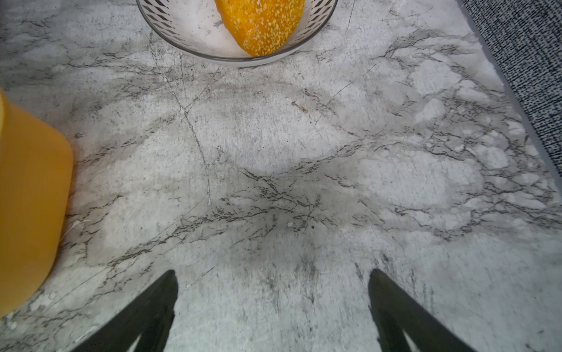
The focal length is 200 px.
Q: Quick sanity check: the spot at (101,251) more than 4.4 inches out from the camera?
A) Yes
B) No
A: A)
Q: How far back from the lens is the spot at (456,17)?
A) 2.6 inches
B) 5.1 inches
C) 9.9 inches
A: C)
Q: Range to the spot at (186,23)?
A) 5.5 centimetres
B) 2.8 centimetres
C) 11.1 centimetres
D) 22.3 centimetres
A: D)
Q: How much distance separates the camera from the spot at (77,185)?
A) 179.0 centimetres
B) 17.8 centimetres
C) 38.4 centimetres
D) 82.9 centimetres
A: B)
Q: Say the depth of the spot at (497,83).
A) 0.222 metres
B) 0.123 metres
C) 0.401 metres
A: A)
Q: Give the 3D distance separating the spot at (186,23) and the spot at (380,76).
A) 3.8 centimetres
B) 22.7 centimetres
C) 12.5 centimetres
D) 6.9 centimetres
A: B)
